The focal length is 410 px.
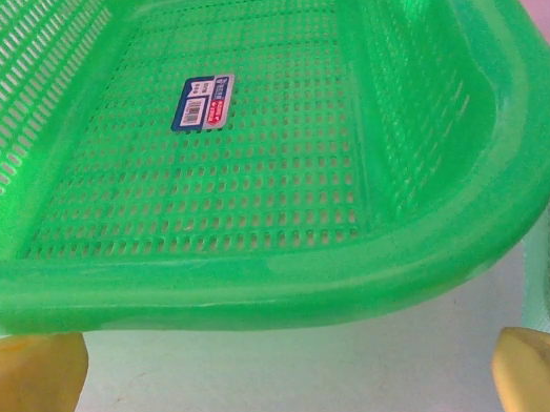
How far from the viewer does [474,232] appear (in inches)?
3.11

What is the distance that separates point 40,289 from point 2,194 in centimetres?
17.2

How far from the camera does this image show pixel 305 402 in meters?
0.154

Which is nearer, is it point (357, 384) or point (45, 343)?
point (45, 343)

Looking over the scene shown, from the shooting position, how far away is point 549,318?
119 millimetres

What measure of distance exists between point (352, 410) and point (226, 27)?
289mm

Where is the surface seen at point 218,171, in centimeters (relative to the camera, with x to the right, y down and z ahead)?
(-3.1, -1.9, 23.0)

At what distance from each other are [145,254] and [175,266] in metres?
0.126

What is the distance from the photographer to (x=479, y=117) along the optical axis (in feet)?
0.351

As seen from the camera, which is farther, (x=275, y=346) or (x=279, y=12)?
(x=279, y=12)

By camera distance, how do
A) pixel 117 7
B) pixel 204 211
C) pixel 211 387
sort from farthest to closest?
pixel 117 7 → pixel 204 211 → pixel 211 387

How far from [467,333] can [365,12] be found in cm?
20.6

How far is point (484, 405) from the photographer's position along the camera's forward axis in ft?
0.470

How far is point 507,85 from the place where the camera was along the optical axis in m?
0.098

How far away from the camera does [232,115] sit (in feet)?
0.851

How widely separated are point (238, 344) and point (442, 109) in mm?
120

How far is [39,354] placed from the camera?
8.1 cm

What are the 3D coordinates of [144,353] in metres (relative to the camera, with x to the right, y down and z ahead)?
(-0.055, 0.062, 0.175)

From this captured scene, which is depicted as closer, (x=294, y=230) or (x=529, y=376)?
(x=529, y=376)

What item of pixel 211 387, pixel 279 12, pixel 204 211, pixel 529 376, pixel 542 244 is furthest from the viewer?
pixel 279 12

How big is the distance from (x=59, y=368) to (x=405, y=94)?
16.2 cm

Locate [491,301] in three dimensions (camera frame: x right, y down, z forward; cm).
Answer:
(8.8, 3.9, 16.5)

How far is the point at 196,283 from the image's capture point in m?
0.082
